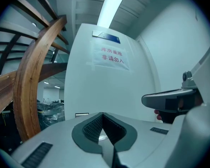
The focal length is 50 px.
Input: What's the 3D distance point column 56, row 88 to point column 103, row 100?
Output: Estimated: 361.6 centimeters.
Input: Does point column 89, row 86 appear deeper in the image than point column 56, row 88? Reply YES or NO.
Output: NO
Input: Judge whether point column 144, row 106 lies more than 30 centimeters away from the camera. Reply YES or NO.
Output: YES
